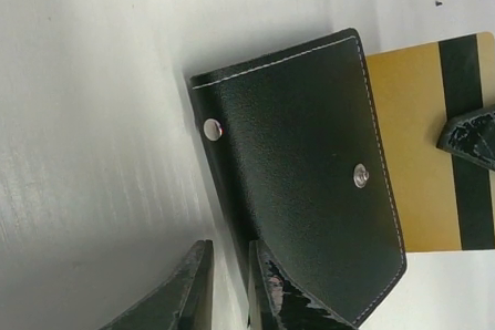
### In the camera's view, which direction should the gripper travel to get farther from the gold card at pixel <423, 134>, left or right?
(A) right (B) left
(B)

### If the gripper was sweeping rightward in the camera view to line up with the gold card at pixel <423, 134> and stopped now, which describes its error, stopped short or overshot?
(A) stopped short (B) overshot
(A)

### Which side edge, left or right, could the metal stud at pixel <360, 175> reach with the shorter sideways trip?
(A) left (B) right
(B)

